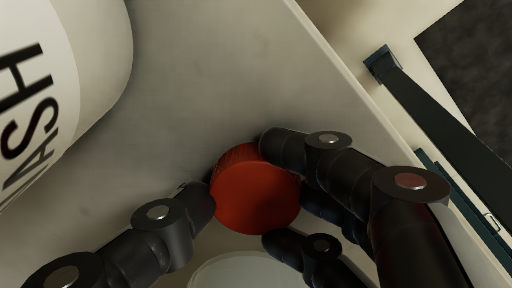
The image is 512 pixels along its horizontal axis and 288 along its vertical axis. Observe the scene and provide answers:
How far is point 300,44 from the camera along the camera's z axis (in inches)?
4.39

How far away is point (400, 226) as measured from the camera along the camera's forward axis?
0.062 meters

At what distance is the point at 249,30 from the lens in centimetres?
11.0

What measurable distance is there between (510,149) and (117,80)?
1340mm

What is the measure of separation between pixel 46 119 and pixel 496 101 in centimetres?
122.9

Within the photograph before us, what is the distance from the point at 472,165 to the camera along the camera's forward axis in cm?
47.7

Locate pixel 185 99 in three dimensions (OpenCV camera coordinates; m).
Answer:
(-0.028, -0.018, 0.124)

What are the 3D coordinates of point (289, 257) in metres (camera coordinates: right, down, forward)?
(0.014, 0.047, 0.127)

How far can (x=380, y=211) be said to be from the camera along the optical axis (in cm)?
7.0

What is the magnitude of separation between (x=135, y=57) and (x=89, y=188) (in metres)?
0.073

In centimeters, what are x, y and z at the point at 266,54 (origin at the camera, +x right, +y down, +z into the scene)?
(0.4, -3.3, 11.4)

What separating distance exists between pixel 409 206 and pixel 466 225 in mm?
118

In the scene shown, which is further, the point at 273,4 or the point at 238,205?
the point at 238,205

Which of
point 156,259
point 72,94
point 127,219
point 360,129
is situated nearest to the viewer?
point 72,94

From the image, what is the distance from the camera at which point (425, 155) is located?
103.9 cm

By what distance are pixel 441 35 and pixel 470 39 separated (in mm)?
86

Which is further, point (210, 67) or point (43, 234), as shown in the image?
point (43, 234)

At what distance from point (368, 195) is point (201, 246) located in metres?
0.114

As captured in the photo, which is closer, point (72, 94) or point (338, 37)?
point (72, 94)

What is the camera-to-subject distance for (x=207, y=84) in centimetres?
12.0

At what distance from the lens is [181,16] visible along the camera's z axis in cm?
10.8

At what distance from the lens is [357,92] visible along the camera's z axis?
0.121m

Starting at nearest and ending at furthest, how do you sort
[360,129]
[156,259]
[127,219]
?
1. [156,259]
2. [360,129]
3. [127,219]
